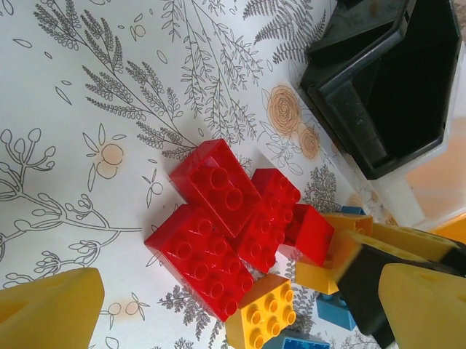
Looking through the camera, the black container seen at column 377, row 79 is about 0.327 meters away.
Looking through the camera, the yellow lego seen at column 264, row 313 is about 0.183 meters away.
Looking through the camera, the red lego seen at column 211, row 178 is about 0.155 meters away.
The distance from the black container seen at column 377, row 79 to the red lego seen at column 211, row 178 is 0.273 meters.
